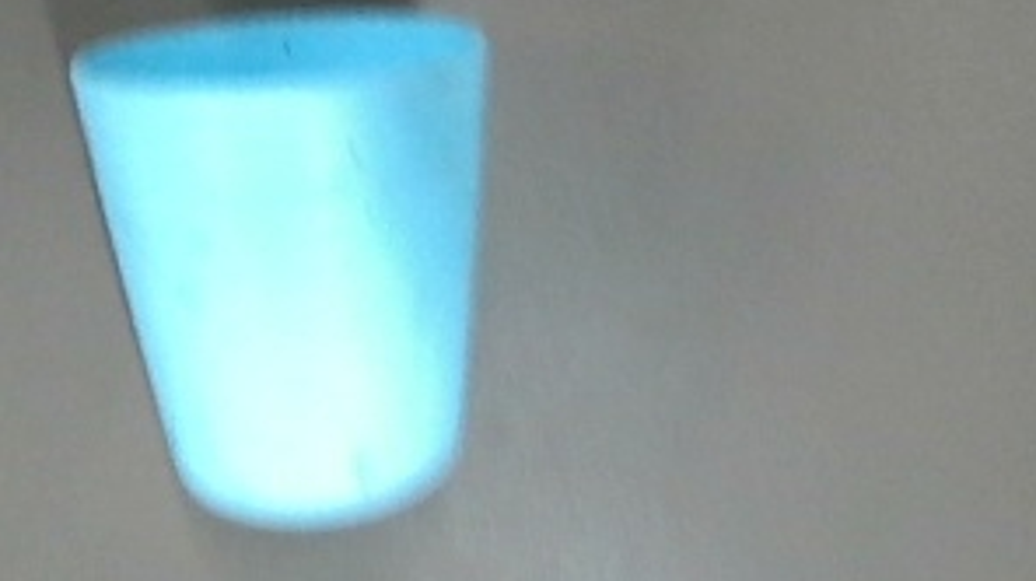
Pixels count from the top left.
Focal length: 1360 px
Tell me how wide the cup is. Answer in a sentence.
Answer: The true width of the cup is 6.5 cm.
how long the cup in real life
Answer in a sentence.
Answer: The length of the cup is about 10.2 cm.
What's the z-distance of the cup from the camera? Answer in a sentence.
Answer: Measured from the camera, the cup is 22.0 cm away.
